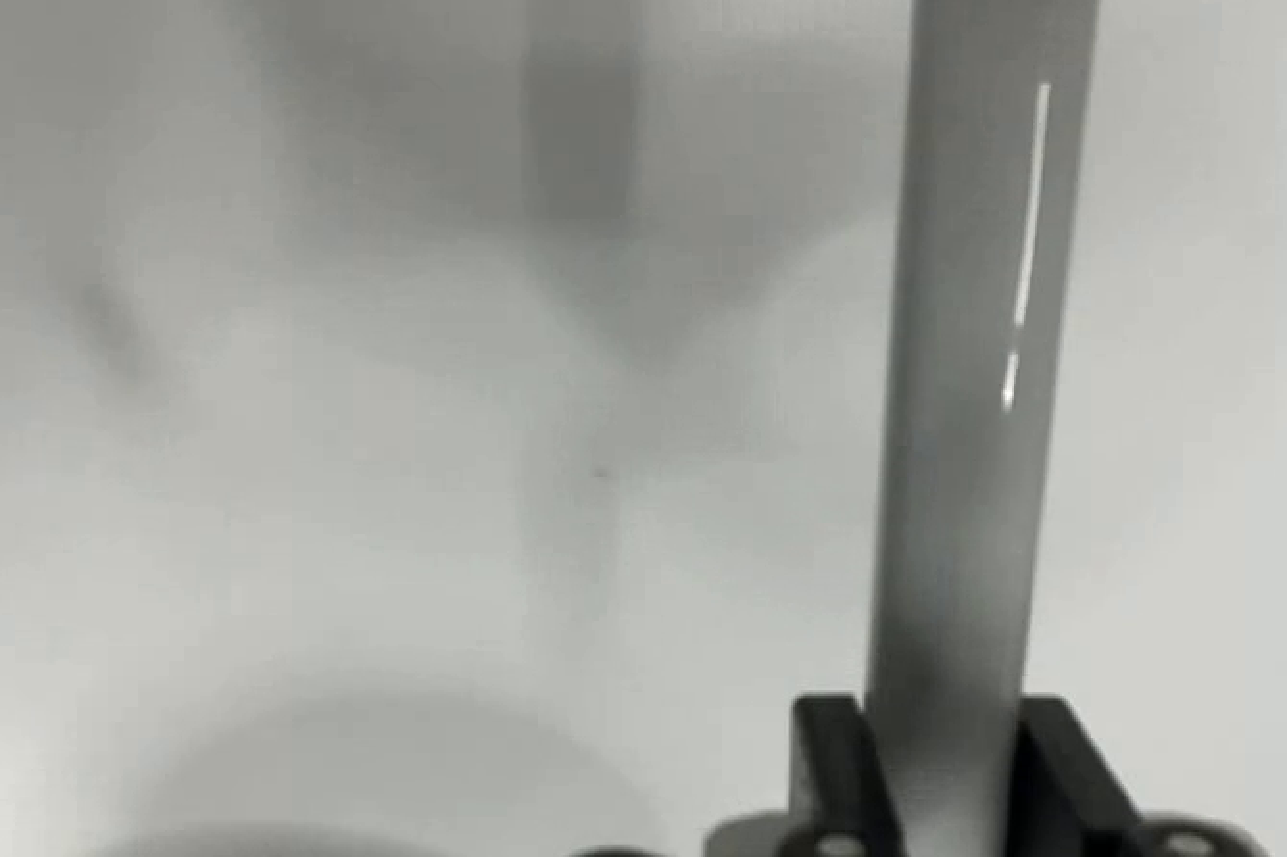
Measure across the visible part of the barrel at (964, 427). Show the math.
True size ≈ 1.7 cm
Edge pixels: (885, 420), (1050, 436)
Apparent size = √((1050 − 885)² + (436 − 420)²) = 166 px
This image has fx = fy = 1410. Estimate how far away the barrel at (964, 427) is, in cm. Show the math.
Depth = focal length × true size ÷ apparent size = 1410 × 1.7 ÷ 166 = 14.4 cm
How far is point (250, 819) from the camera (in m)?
0.348
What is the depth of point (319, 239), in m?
0.267
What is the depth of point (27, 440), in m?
0.286
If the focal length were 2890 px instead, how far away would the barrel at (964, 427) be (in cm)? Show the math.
Depth = focal length × true size ÷ apparent size = 2890 × 1.7 ÷ 166 = 29.6 cm
